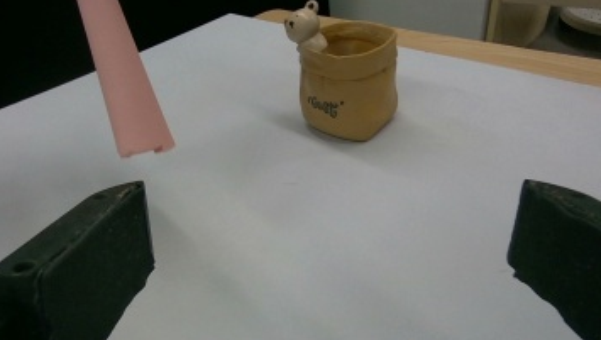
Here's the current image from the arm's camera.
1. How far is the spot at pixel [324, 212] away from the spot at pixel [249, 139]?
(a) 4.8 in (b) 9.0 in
(a)
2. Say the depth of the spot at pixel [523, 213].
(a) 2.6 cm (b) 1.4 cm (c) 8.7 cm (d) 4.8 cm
(c)
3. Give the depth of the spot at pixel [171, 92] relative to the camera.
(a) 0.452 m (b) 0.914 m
(a)
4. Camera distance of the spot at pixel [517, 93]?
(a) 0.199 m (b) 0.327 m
(b)
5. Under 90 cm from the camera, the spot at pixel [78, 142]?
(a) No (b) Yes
(b)
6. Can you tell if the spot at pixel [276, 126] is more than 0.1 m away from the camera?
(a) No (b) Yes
(b)
